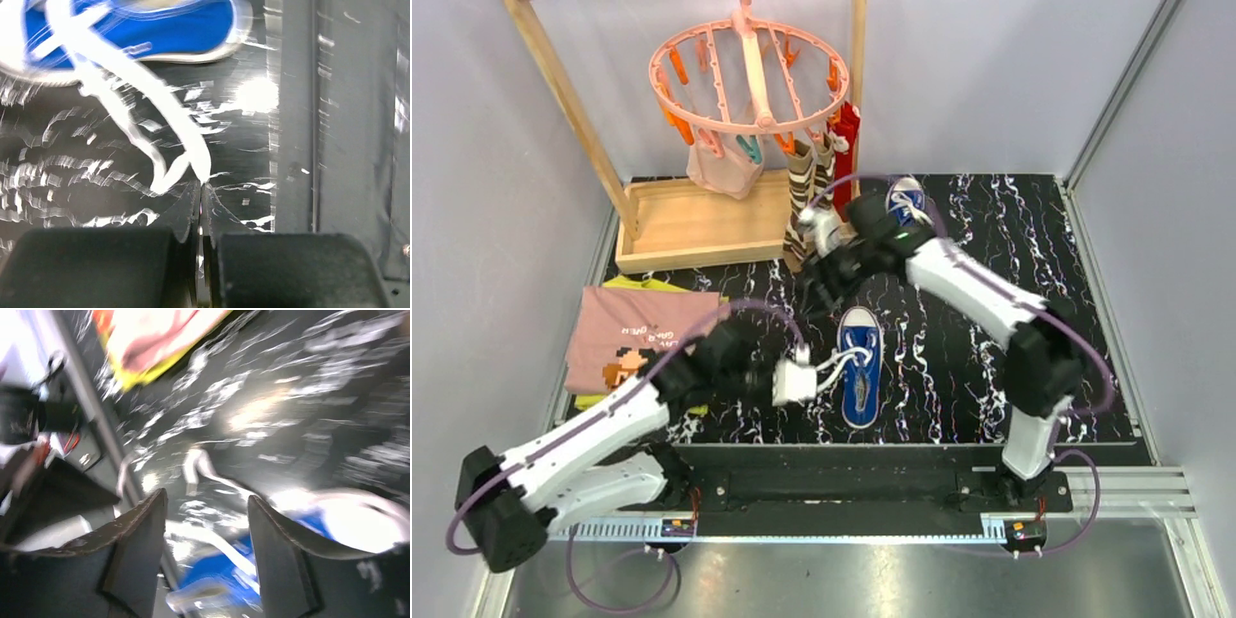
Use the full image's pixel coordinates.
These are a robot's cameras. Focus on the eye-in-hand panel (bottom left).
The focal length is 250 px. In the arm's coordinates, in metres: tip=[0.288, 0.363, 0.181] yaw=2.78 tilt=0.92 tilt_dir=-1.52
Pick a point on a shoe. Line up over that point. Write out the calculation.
Shoe: pixel (221, 563)
Where the gripper would land: (271, 476)
Error right in the picture ≈ -0.046 m
Error up in the picture ≈ -0.098 m
Picture right, in the arm's axes = (cos(yaw), sin(yaw)) = (cos(2.78), sin(2.78)) = (-0.935, 0.354)
Picture up, in the arm's axes = (-sin(yaw), cos(yaw)) = (-0.354, -0.935)
Move = error right × picture right + error up × picture up = -0.046 × (-0.935, 0.354) + (-0.098) × (-0.354, -0.935) = (0.078, 0.075) m
New position = tip + move = (0.288, 0.363) + (0.078, 0.075) = (0.366, 0.438) m
Distance to move = √(0.078² + 0.075²) = 0.108 m
Lined up before moving (within 0.02 m)? 0.108 ≥ 0.02, so no
